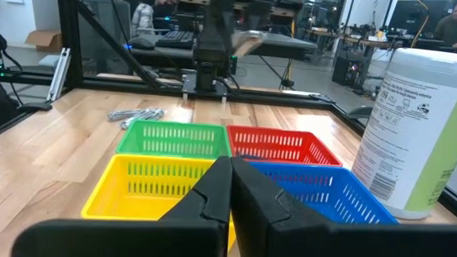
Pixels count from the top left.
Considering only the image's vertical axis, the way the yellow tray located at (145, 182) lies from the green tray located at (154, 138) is down.
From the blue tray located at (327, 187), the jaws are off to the left as seen in the photo.
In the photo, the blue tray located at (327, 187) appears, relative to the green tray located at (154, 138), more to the right.
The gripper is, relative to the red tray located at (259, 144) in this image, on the left.
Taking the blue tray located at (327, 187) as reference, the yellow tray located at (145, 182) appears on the left side in the photo.
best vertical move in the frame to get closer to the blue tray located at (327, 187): down
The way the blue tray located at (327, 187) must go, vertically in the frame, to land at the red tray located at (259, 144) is up.
